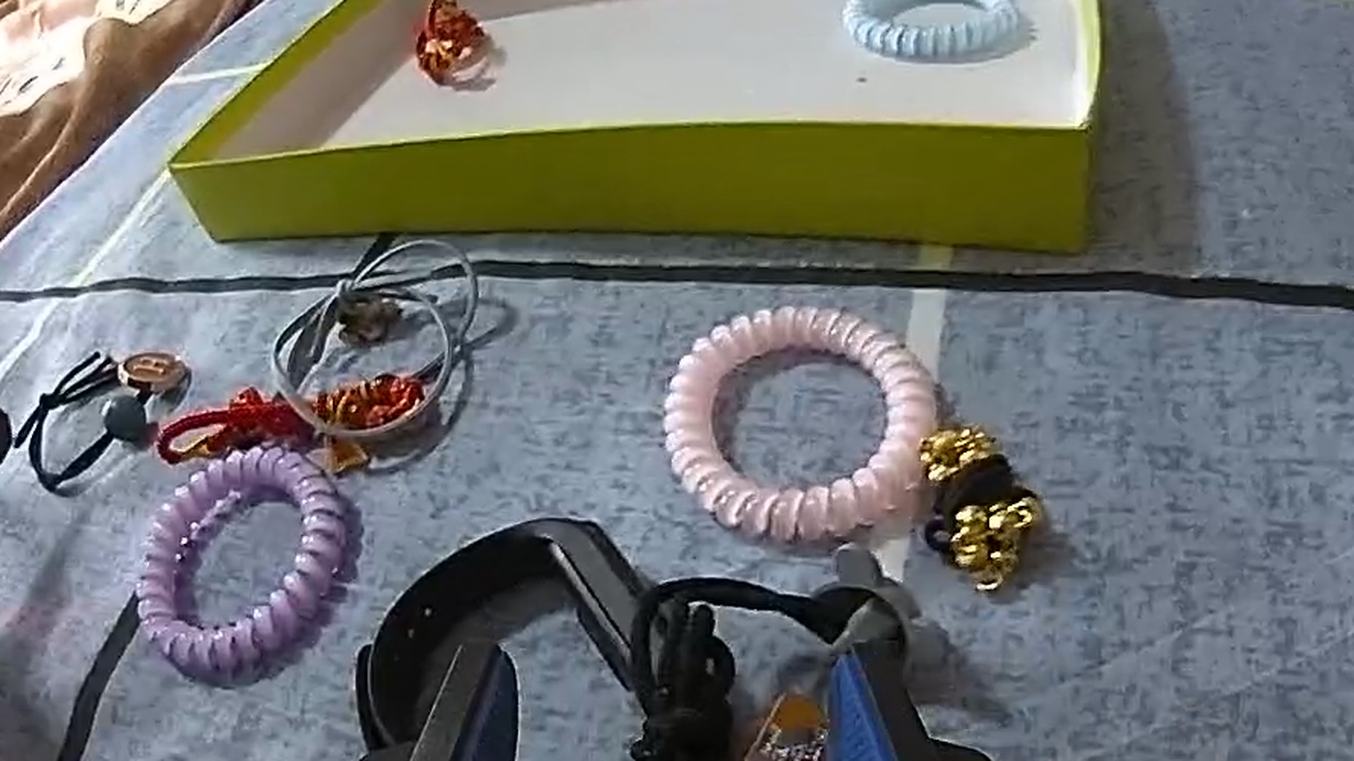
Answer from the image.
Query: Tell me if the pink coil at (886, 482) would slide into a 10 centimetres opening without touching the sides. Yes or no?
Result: yes
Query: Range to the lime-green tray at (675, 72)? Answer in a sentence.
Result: The lime-green tray at (675, 72) has a depth from the camera of 27.6 centimetres.
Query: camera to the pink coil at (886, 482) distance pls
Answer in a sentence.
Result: The pink coil at (886, 482) is at a depth of 15.7 centimetres.
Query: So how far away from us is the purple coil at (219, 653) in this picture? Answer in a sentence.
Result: Looking through the camera, the purple coil at (219, 653) is about 17.0 centimetres away.
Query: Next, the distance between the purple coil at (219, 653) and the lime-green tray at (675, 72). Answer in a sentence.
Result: The lime-green tray at (675, 72) lies at a distance from the purple coil at (219, 653) of about 21.1 centimetres.
